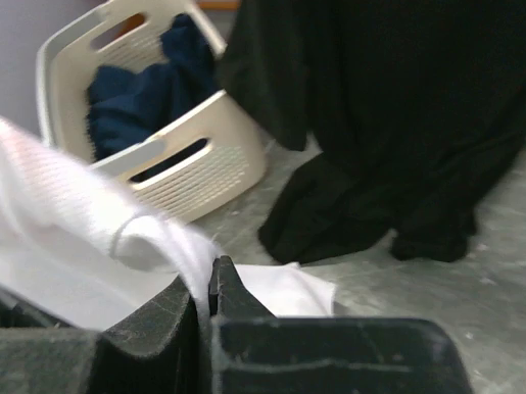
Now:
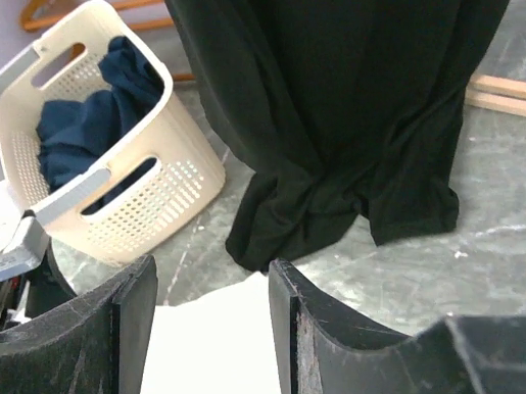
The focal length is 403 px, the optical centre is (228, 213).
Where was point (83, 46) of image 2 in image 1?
[145, 17]
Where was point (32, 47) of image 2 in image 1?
[96, 10]
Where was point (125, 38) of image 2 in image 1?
[189, 16]
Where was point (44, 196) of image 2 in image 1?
[88, 157]
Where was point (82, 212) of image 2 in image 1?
[130, 179]
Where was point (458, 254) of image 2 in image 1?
[484, 280]
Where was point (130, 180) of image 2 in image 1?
[180, 156]
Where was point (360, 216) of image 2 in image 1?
[392, 229]
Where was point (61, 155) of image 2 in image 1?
[112, 121]
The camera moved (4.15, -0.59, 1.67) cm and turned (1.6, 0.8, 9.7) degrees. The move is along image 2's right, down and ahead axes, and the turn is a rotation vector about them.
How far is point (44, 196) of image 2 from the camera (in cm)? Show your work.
Same point in image 1: (88, 157)
Lens distortion: small
Without the rotation = (88, 157) rotated by (-1.6, -0.8, -9.7) degrees = (76, 193)
Parallax in x = 76 − 44 = 32 px
Pixels from centre = 76 − 228 = -152 px
Depth = (focal length × move right − pixels from centre × move ahead) / parallax = (403 × 4.15 − (-152) × 1.67) / 32 = (1672.45 − (-253.84)) / 32 = 1926.29 / 32 = 60.2 cm
